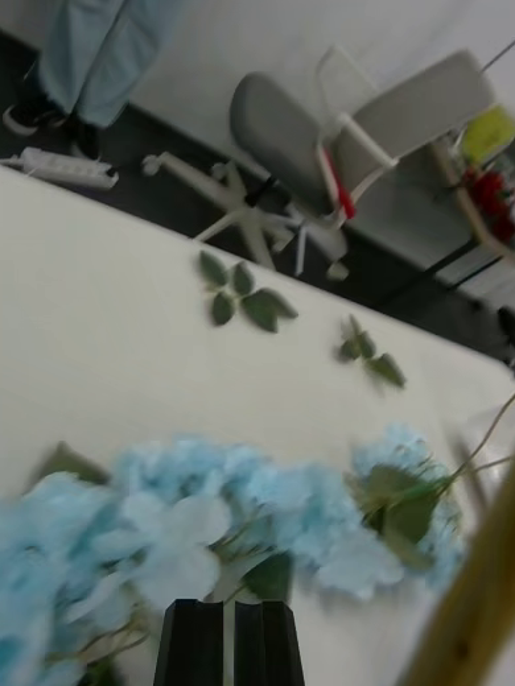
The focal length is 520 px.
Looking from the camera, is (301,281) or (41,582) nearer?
(41,582)

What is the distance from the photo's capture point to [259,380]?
21.26 inches

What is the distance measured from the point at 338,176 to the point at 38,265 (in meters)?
1.55

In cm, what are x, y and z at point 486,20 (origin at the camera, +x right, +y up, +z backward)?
(88.7, 125.5, -206.7)

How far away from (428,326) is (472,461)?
2.36 metres

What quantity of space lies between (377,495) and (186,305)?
0.841 feet

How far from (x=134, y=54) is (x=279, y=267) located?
975mm

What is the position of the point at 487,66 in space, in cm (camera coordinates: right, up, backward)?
(93.2, 112.3, -215.6)

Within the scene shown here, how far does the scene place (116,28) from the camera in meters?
1.56

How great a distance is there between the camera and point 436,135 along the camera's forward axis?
1.53 metres

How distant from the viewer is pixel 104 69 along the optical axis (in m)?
1.62

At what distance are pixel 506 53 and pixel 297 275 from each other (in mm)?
1246

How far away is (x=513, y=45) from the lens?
2.17 metres

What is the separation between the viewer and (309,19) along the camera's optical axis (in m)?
1.91

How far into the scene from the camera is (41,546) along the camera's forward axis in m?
0.23

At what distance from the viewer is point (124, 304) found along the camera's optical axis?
0.46 m

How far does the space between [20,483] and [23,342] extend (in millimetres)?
106

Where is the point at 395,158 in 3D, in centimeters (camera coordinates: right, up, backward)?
(41.1, 55.1, -157.9)

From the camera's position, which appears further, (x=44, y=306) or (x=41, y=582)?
(x=44, y=306)

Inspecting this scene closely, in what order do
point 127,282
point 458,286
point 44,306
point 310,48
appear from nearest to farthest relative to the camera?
point 44,306, point 127,282, point 310,48, point 458,286

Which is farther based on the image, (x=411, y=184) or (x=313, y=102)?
(x=411, y=184)

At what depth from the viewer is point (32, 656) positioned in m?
0.22

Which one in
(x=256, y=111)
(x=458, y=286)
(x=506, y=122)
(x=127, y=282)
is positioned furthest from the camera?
(x=458, y=286)
